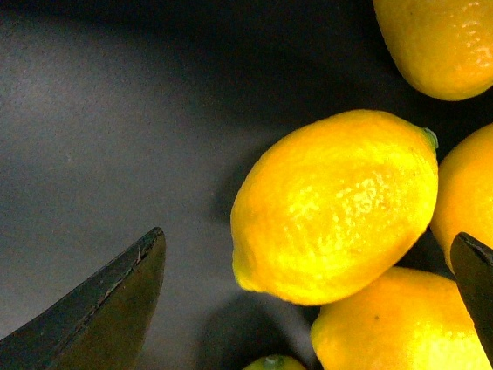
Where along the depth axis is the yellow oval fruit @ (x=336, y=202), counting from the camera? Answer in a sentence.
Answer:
Measured from the camera, the yellow oval fruit @ (x=336, y=202) is 10 centimeters away.
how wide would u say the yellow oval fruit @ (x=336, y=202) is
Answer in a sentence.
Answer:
Edge to edge, the yellow oval fruit @ (x=336, y=202) spans 7 centimeters.
